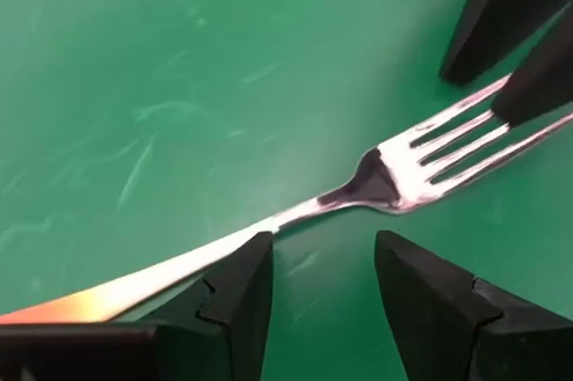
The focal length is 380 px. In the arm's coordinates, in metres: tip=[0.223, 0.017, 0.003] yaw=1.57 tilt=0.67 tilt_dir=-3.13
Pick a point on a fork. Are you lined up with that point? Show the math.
Fork: at (393, 187)
Spot straight below the gripper: (321, 254)
Error right in the picture ≈ 0.025 m
Error up in the picture ≈ 0.022 m
Picture right, in the arm's axes = (cos(yaw), sin(yaw)) = (cos(1.57), sin(1.57)) = (0.001, 1.000)
Picture up, in the arm's axes = (-sin(yaw), cos(yaw)) = (-1.000, 0.001)
Move = error right * picture right + error up * picture up = 0.025 * (0.001, 1.000) + 0.022 * (-1.000, 0.001) = (-0.022, 0.025) m
Goal = tip + move = (0.223, 0.017) + (-0.022, 0.025) = (0.201, 0.042) m
Length of the move = sqrt((-0.022)^2 + 0.025^2) = 0.033 m
Lined up (within 0.02 m)? 0.033 >= 0.02, so no
